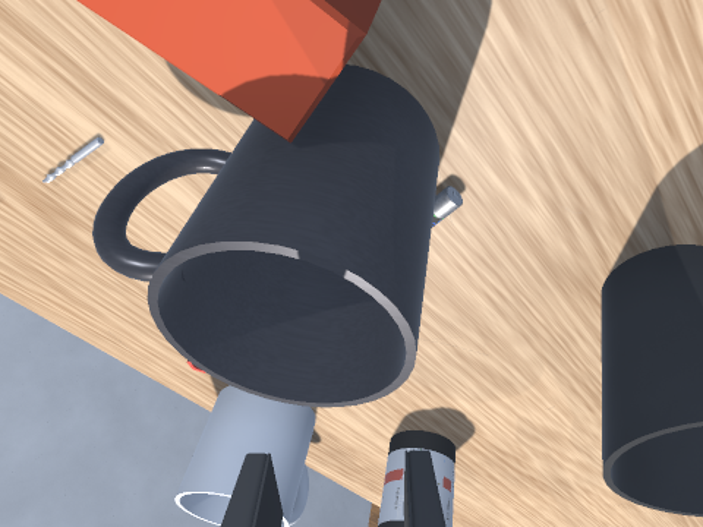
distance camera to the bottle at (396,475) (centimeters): 37.4
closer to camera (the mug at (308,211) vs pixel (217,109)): mug at (308,211)
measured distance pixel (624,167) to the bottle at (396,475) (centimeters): 28.3
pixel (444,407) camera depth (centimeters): 35.8
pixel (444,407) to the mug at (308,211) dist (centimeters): 27.2
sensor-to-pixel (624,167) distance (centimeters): 19.2
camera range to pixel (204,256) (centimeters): 17.4
